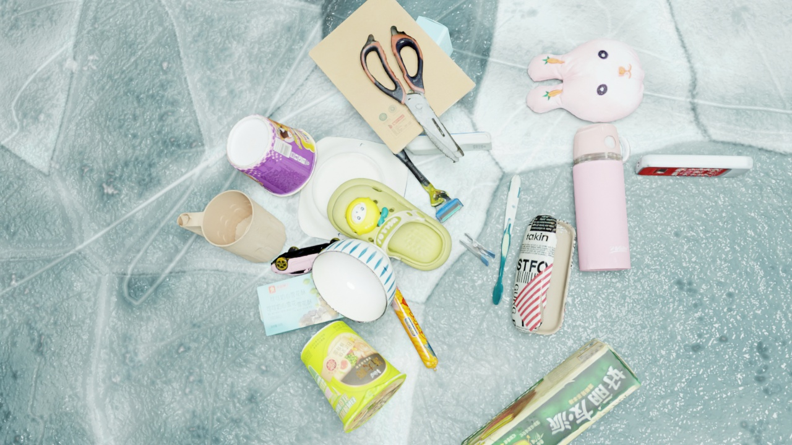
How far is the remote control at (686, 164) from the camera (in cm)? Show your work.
Opposite edges: (636, 164), (752, 166)
Real span parallel to the image plane ≈ 15.5 cm
Apparent span = √((752 − 636)² + (166 − 164)²) = 116 px
Focal length ≈ 570 px
Distance from the camera = focal length × real span ÷ apparent span = 570 × 15.5 ÷ 116 = 76.2 cm
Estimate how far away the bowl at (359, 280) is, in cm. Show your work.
Opposite edges: (313, 280), (394, 280)
Real span parallel to the image plane ≈ 10.9 cm
Apparent span = 394 − 313 = 81 px
Distance from the camera = focal length × real span ÷ apparent span = 570 × 10.9 ÷ 81 = 76.7 cm
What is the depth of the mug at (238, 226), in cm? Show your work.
Opposite edges: (183, 212), (270, 261)
Real span parallel to the image plane ≈ 14.7 cm
Apparent span = √((270 − 183)² + (261 − 212)²) = 100 px
Distance from the camera = focal length × real span ÷ apparent span = 570 × 14.7 ÷ 100 = 83.8 cm
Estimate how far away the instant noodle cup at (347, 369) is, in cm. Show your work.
Opposite edges: (308, 341), (381, 408)
Real span parallel to the image plane ≈ 13.8 cm
Apparent span = √((381 − 308)² + (408 − 341)²) = 99 px
Distance from the camera = focal length × real span ÷ apparent span = 570 × 13.8 ÷ 99 = 79.5 cm
